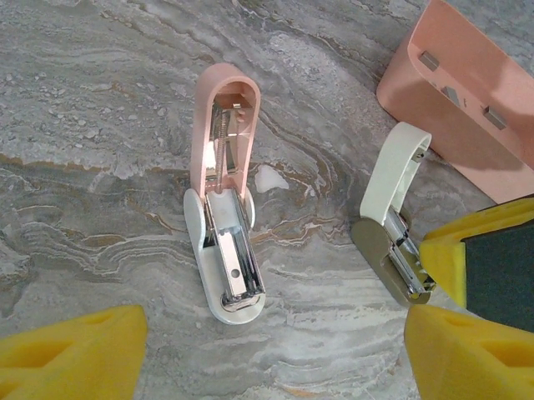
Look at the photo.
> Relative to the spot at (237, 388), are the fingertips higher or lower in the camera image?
The fingertips are higher in the camera image.
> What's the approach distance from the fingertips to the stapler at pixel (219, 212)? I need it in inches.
Close to 2.6 in.
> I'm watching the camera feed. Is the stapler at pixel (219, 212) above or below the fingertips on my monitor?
In the 2D image, the stapler at pixel (219, 212) is above the fingertips.
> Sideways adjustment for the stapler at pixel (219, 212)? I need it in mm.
26 mm left.
